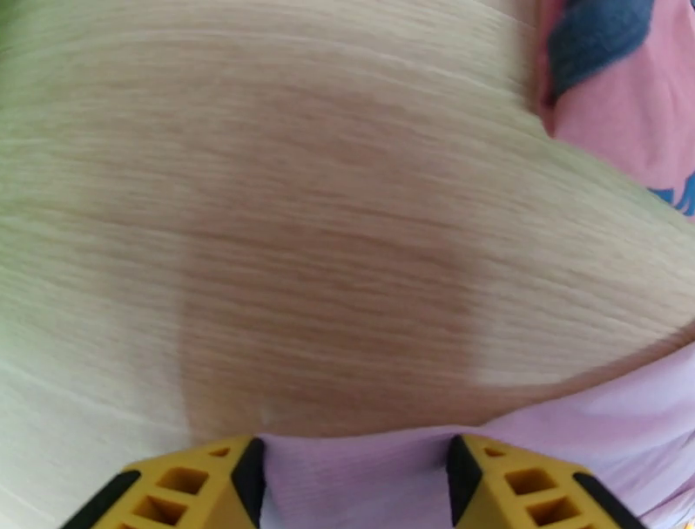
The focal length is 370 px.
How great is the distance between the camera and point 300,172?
79mm

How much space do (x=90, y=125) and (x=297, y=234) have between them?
0.064 metres

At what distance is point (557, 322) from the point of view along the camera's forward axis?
9.4 cm

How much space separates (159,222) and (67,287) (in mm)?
36

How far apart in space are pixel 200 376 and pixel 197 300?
0.068 ft

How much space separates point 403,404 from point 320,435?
0.079 ft

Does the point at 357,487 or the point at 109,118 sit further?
the point at 357,487

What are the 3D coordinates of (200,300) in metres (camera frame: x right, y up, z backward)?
(-0.035, -0.008, -0.082)

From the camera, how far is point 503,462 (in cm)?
7.0

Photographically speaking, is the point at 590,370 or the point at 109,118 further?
the point at 590,370

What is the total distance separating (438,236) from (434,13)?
0.194ft

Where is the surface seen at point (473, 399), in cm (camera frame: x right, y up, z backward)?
(3.6, -3.8, -9.5)

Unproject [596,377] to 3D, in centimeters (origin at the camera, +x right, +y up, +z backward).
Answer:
(8.7, -3.9, -10.1)

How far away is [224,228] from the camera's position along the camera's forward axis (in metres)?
0.080

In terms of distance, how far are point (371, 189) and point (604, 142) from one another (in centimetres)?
6.2

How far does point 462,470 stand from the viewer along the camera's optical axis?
0.077m

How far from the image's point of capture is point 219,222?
0.079m

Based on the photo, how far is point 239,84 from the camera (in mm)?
74

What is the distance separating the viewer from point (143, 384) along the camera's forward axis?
8.4cm

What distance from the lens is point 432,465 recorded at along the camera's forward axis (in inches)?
3.69
